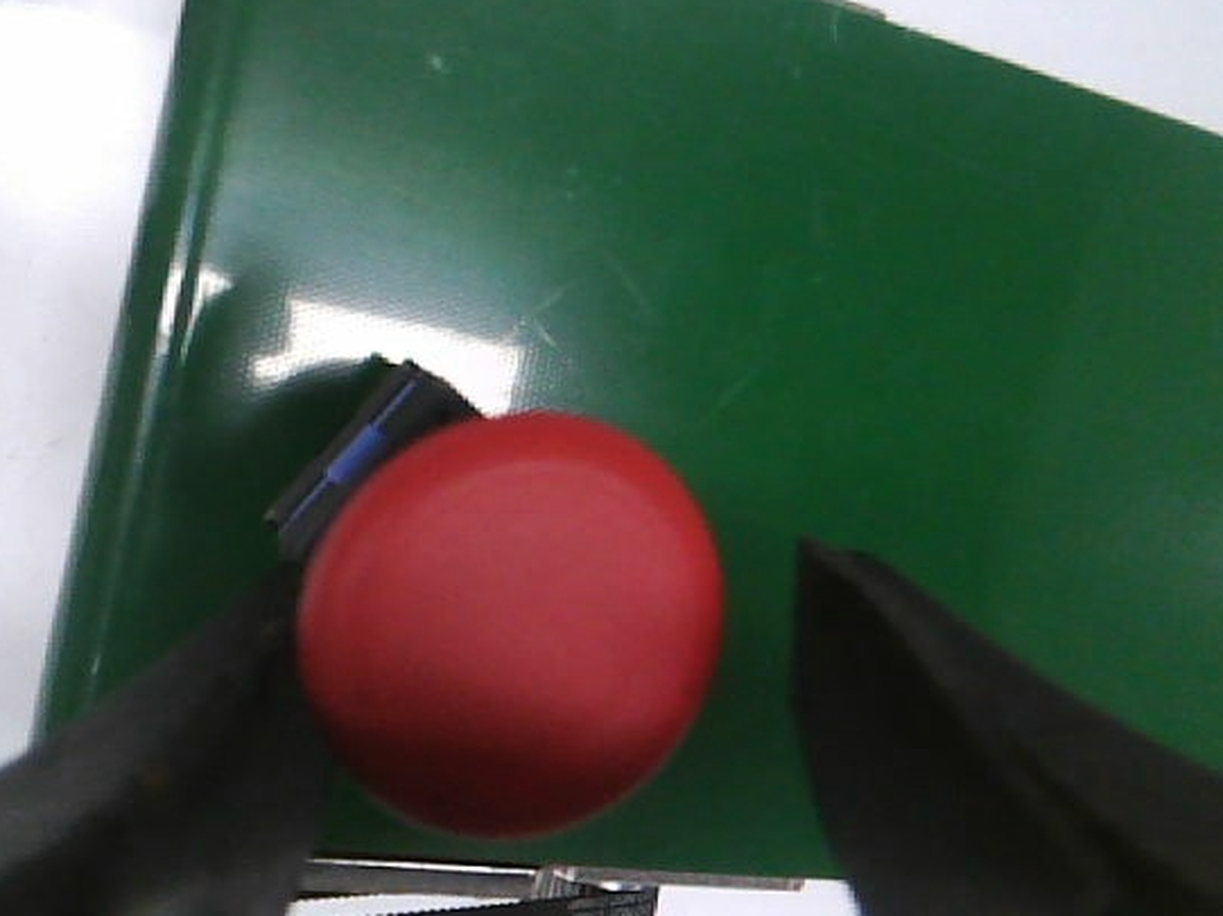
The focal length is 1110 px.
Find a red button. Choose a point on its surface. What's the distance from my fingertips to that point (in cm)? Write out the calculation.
Where the fingertips would meet: at (565, 694), depth ≈ 11.6 cm
Red button: at (514, 593), depth ≈ 9.4 cm
Ahead = object depth − fingertip depth = 9.4 − 11.6 = -2.2 cm
Right of the fingertips ≈ -0.4 cm
Down from the fingertips ≈ -1.5 cm
Distance = √(ahead² + right² + down²) = √((-2.2)² + (-0.4)² + (-1.5)²) = 2.7 cm
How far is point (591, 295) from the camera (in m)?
0.183
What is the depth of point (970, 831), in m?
0.070
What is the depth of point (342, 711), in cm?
9.2
